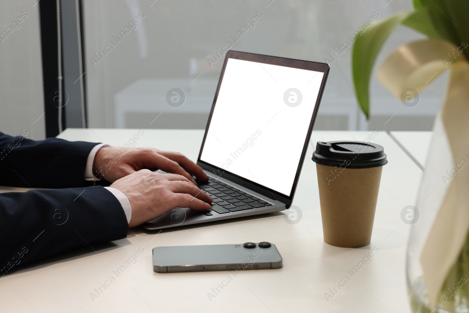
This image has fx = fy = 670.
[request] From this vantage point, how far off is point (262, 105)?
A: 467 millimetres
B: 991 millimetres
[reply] B
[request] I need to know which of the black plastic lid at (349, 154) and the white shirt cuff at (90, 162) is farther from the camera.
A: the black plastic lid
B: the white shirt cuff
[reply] B
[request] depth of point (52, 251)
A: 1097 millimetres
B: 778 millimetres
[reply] B
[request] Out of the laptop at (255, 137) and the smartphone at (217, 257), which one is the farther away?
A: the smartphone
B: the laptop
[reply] B
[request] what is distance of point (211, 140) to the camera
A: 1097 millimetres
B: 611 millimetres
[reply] A
